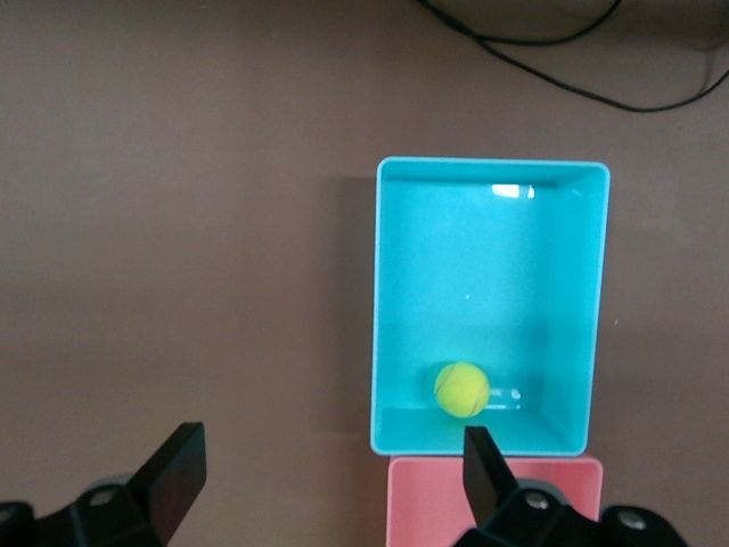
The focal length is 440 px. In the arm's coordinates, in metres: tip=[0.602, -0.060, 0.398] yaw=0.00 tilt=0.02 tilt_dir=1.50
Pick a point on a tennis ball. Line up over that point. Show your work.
Tennis ball: pixel (461, 382)
Spot straight below the gripper: (355, 293)
Gap right in the image ≈ 0.127 m
Gap up in the image ≈ -0.104 m
Image right, in the arm's axes = (cos(yaw), sin(yaw)) = (cos(0.00), sin(0.00)) = (1.000, 0.000)
Image up, in the arm's axes = (-sin(yaw), cos(yaw)) = (0.000, 1.000)
Move = gap right × image right + gap up × image up = 0.127 × (1.000, 0.000) + (-0.104) × (0.000, 1.000) = (0.127, -0.104) m
Target = tip + move = (0.602, -0.060) + (0.127, -0.104) = (0.729, -0.164) m
Length of the move = √(0.127² + (-0.104)²) = 0.164 m
Lined up already (within 0.02 m)? 0.164 ≥ 0.02, so no
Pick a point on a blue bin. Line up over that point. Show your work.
Blue bin: pixel (490, 245)
Spot straight below the gripper: (355, 293)
Gap right in the image ≈ 0.171 m
Gap up in the image ≈ 0.059 m
Image right, in the arm's axes = (cos(yaw), sin(yaw)) = (cos(0.00), sin(0.00)) = (1.000, 0.000)
Image up, in the arm's axes = (-sin(yaw), cos(yaw)) = (0.000, 1.000)
Move = gap right × image right + gap up × image up = 0.171 × (1.000, 0.000) + 0.059 × (0.000, 1.000) = (0.171, 0.059) m
Target = tip + move = (0.602, -0.060) + (0.171, 0.059) = (0.773, -0.001) m
Length of the move = √(0.171² + 0.059²) = 0.181 m
Lined up already (within 0.02 m)? 0.181 ≥ 0.02, so no
